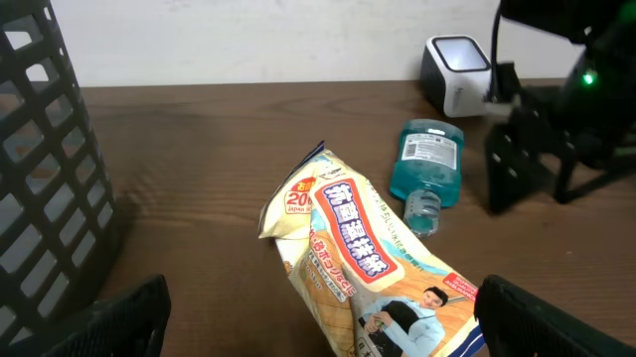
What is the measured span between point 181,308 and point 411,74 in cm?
53.1

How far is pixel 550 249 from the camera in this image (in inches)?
11.67

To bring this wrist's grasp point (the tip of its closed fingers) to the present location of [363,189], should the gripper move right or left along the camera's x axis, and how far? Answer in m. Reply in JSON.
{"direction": "right", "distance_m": 0.036}

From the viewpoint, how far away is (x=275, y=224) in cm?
26.8

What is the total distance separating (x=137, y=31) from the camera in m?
0.519

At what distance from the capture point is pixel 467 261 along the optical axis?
284 millimetres

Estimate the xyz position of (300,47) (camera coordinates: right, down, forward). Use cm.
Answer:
(-3.3, -22.7, 55.1)

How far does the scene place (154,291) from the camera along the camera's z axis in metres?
0.088

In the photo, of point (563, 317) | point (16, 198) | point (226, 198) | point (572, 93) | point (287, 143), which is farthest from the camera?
point (287, 143)

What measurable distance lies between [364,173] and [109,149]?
1.060 feet

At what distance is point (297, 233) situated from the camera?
0.866 ft

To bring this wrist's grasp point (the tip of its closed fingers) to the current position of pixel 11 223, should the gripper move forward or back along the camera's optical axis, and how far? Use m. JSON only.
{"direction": "forward", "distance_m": 0.056}

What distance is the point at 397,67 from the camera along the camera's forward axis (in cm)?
58.3

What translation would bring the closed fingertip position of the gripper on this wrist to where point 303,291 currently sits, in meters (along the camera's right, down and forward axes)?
(-0.011, 0.050, 0.145)

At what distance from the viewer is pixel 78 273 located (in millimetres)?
215

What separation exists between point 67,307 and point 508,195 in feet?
1.149

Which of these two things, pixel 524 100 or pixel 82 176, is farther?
pixel 524 100

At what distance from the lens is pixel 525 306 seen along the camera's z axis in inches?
2.92

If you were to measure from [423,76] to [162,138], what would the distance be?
15.98 inches

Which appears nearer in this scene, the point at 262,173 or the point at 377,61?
the point at 262,173

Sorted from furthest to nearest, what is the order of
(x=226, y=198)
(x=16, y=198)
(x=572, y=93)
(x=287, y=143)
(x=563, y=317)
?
(x=287, y=143) → (x=226, y=198) → (x=572, y=93) → (x=16, y=198) → (x=563, y=317)

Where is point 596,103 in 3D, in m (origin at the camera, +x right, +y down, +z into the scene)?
(0.199, -0.055, 0.230)

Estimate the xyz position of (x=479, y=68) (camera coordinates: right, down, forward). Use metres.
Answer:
(0.222, -0.154, 0.446)

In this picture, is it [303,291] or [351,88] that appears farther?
[351,88]

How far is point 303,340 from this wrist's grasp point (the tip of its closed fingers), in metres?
0.153

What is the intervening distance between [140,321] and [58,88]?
168mm

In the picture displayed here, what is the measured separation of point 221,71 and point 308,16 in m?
0.179
